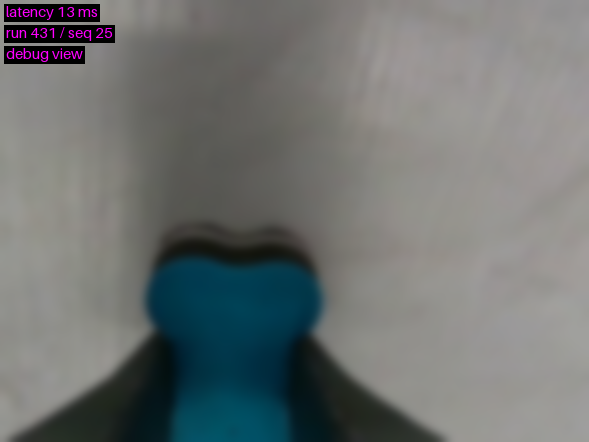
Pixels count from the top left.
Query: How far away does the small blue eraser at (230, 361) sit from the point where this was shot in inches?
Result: Approximately 5.4 inches.
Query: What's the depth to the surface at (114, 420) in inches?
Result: Approximately 3.3 inches.
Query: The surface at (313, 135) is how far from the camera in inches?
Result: Approximately 5.5 inches.
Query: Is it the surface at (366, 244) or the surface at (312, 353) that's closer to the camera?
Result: The surface at (312, 353).
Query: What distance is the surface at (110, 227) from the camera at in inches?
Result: Approximately 5.6 inches.
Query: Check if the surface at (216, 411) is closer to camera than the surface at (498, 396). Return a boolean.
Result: True
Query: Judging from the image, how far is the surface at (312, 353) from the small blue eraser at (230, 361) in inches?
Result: Approximately 1.0 inches.
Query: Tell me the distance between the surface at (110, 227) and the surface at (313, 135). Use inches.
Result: Approximately 2.2 inches.
